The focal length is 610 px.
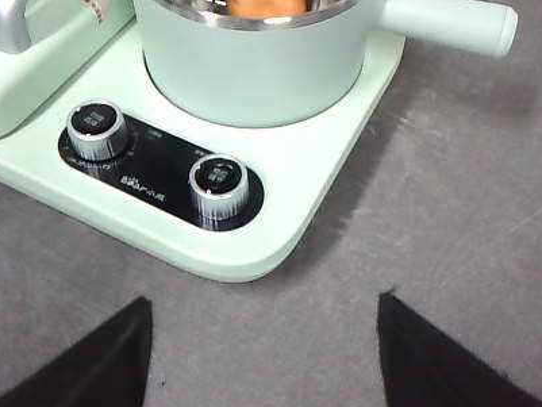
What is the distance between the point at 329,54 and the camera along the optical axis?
1.147ft

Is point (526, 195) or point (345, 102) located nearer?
point (345, 102)

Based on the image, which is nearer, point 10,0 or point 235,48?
point 235,48

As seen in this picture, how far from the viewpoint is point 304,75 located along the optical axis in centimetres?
35.4

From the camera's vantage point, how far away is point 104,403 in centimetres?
9.6

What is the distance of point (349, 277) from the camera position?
1.280 feet

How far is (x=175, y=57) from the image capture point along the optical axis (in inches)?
13.95

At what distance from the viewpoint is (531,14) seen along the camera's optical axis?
1.788 ft

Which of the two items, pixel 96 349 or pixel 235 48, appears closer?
pixel 96 349

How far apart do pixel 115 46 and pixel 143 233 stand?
155mm

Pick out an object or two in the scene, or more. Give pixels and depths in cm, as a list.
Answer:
- open steamer [253,50]: 33.0 cm

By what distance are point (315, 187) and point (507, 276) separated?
14.0 cm

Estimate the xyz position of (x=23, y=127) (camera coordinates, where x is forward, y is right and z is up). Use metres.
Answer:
(0.378, -0.155, 0.047)

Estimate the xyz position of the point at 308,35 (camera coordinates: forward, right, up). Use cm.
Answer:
(32.8, 2.1, 9.2)

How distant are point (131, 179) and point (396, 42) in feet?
0.71

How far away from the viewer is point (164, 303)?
0.38 meters

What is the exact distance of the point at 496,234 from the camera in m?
0.41

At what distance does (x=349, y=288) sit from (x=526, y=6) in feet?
1.11
